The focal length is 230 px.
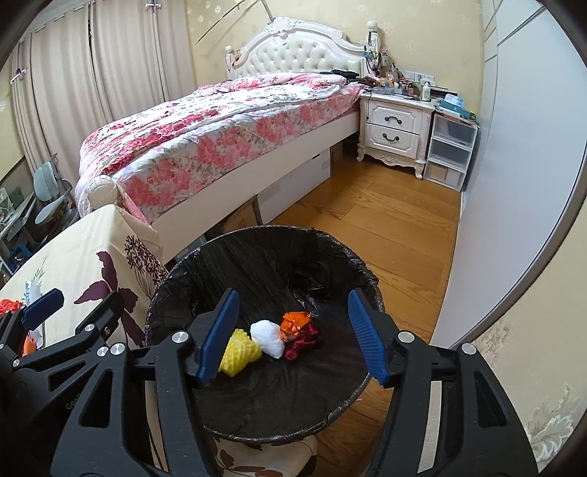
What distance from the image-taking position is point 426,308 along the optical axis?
75.8 cm

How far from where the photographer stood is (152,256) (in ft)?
1.231

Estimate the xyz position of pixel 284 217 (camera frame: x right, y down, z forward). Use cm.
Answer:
(-5.7, -11.0, 124.7)

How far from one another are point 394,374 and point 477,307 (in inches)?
20.55

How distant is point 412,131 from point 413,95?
348mm

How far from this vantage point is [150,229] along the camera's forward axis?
450 millimetres

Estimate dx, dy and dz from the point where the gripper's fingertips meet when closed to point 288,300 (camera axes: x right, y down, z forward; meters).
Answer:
(-0.010, 0.063, 0.217)

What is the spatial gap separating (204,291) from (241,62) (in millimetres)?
2843

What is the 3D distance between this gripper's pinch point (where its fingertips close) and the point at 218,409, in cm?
17.7

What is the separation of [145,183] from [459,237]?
135.7 centimetres

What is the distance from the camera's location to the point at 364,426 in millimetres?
485

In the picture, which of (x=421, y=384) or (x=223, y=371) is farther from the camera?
(x=223, y=371)

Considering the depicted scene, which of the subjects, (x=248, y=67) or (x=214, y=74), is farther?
(x=214, y=74)

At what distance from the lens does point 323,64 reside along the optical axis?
160.4 cm

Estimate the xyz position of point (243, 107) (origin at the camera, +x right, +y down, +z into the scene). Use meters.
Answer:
(-0.208, -0.532, 0.806)

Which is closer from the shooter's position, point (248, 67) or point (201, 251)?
point (201, 251)

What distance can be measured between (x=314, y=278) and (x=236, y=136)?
2.163ft

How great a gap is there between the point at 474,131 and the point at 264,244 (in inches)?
61.87

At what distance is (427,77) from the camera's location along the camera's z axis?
1.239 m

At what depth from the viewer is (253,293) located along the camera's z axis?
33.0cm

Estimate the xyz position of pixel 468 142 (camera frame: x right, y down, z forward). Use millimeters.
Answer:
(1177, -639, 1097)

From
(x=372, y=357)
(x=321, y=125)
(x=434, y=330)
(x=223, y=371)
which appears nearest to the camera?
(x=372, y=357)

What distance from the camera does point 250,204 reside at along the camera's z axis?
1.045 meters

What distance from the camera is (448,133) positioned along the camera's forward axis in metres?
1.161

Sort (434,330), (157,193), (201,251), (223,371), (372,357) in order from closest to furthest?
(372,357) < (223,371) < (201,251) < (157,193) < (434,330)

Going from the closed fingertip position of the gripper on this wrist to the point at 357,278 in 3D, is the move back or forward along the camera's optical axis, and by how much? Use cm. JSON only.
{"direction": "forward", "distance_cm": 12.8}

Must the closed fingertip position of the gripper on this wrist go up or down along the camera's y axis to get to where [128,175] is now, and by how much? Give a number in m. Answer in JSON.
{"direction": "up", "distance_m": 0.212}
